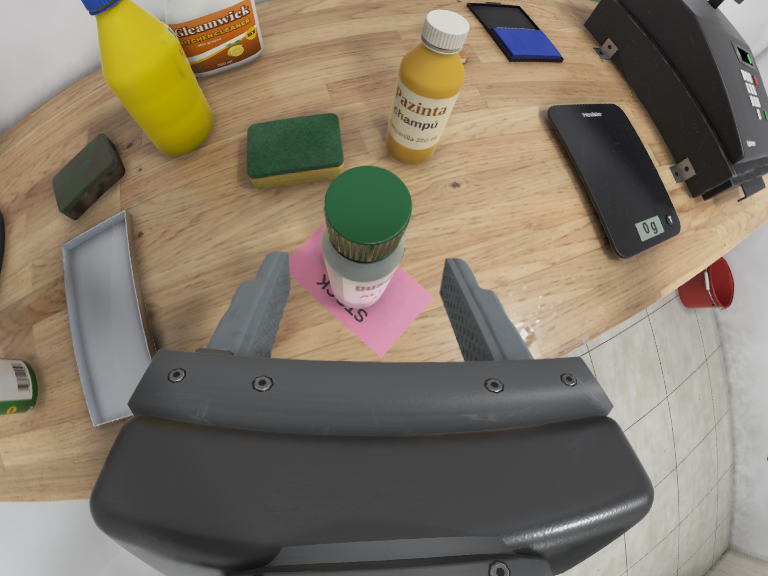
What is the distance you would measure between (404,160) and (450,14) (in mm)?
166

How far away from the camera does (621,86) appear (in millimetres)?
437

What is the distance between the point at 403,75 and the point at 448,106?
0.047 meters

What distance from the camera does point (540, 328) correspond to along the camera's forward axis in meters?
0.335

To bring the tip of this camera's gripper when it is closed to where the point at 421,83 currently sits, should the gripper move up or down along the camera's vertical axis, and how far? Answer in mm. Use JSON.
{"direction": "up", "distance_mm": 149}

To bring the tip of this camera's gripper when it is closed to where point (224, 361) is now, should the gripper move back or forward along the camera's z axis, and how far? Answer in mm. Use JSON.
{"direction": "back", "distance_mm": 91}

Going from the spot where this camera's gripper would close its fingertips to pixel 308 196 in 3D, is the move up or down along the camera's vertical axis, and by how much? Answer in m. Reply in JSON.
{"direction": "up", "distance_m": 0.085}

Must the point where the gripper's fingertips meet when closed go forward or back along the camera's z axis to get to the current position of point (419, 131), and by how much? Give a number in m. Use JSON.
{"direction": "forward", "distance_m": 0.128}

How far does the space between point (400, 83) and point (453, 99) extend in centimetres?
4.6

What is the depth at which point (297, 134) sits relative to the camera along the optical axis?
31.4 centimetres

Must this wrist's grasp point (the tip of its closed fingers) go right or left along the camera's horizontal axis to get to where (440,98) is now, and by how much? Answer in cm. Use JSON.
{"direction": "right", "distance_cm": 5.3}

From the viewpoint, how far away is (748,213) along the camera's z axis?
0.438 m

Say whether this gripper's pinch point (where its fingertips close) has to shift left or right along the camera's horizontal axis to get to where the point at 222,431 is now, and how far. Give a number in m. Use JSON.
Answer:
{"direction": "left", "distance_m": 0.022}

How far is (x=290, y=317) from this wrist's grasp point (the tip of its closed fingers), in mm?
172

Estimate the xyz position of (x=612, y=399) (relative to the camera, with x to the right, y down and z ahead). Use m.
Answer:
(1.021, 0.498, 1.268)

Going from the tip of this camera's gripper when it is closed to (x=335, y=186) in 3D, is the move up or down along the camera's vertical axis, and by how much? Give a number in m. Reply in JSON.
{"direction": "up", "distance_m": 0.039}

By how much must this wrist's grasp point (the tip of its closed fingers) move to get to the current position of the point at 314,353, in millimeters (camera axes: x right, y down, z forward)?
(-55, 67, 145)

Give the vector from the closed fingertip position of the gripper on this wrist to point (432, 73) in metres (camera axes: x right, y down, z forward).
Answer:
(0.045, -0.154, 0.062)

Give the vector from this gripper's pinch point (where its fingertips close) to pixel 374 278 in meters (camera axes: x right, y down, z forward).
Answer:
(0.003, 0.002, 0.035)

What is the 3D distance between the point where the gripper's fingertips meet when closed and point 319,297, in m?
0.163
